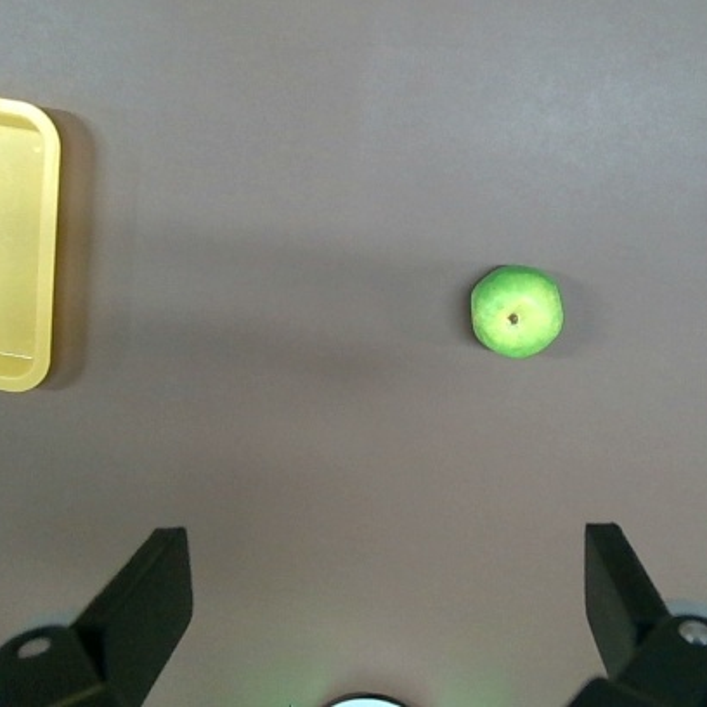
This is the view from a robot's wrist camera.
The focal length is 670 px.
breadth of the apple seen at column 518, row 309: 77 millimetres
